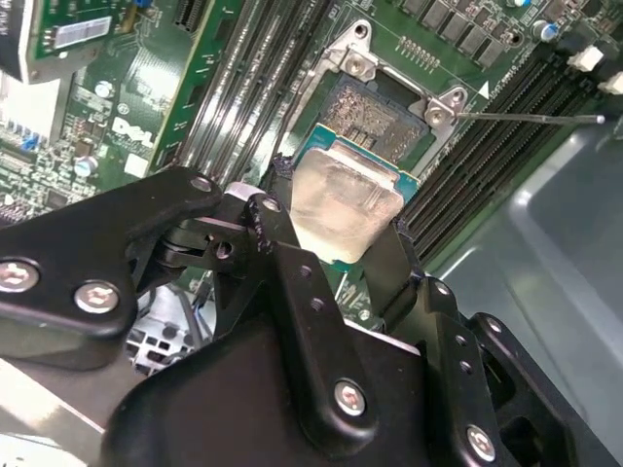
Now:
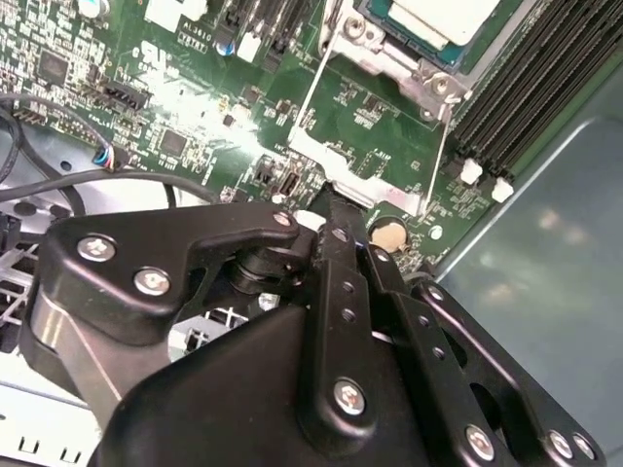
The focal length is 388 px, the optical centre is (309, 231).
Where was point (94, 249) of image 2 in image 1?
on the gripper
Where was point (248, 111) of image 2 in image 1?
hidden
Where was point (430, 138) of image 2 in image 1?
hidden
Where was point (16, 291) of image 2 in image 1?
hidden
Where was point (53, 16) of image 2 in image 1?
[56, 169]
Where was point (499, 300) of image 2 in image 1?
hidden
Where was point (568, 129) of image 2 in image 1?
[460, 250]
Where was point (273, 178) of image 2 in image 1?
hidden
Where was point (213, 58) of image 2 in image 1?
hidden
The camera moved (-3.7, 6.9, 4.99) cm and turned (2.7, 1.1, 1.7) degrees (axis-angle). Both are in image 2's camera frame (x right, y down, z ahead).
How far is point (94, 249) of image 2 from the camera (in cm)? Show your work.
In image 1: it moves with the camera, so can't triangulate
Depth ≈ 6.9 cm
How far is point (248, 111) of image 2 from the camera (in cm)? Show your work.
In image 1: hidden, so can't triangulate
Depth ≈ 18.0 cm
